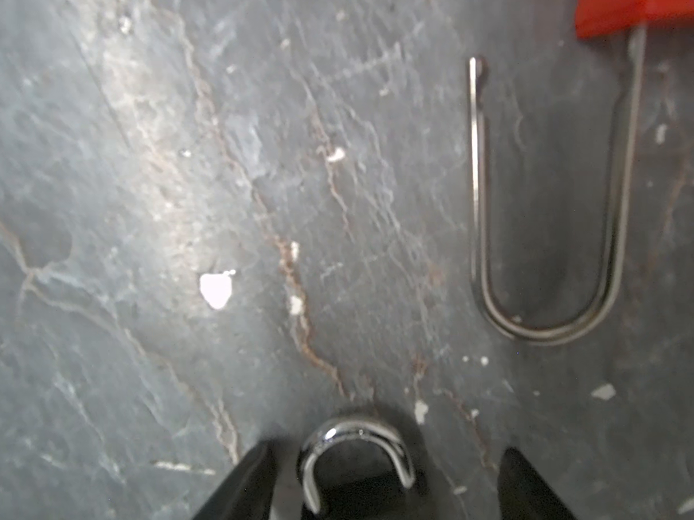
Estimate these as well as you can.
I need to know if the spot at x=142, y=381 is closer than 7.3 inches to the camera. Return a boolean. true
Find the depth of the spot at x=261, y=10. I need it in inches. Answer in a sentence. The spot at x=261, y=10 lies at roughly 2.7 inches from the camera.
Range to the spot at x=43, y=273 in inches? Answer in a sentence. The spot at x=43, y=273 is at a depth of 3.4 inches.
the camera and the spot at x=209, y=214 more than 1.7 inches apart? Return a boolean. true
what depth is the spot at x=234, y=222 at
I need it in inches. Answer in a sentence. The depth of the spot at x=234, y=222 is 3.2 inches.
